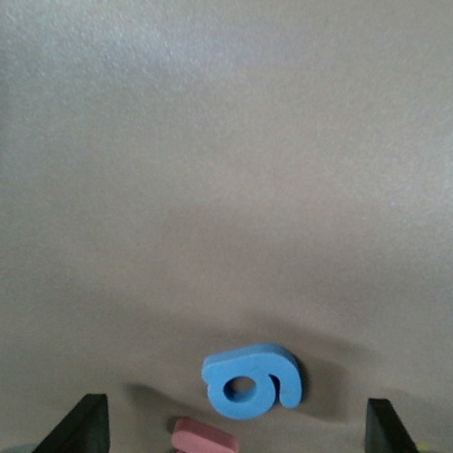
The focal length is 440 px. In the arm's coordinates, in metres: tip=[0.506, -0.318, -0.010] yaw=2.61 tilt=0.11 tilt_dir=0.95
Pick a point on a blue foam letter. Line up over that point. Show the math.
Blue foam letter: at (258, 362)
Where the gripper would land: (238, 419)
Error right in the image ≈ 0.008 m
Error up in the image ≈ 0.028 m
Image right, in the arm's axes = (cos(yaw), sin(yaw)) = (cos(2.61), sin(2.61)) = (-0.862, 0.507)
Image up, in the arm's axes = (-sin(yaw), cos(yaw)) = (-0.507, -0.862)
Move = error right · image right + error up · image up = 0.008 · (-0.862, 0.507) + 0.028 · (-0.507, -0.862) = (-0.021, -0.020) m
Goal = tip + move = (0.506, -0.318) + (-0.021, -0.020) = (0.485, -0.338) m
Length of the move = √((-0.021)² + (-0.020)²) = 0.029 m
Lined up before moving (within 0.02 m)? 0.029 ≥ 0.02, so no
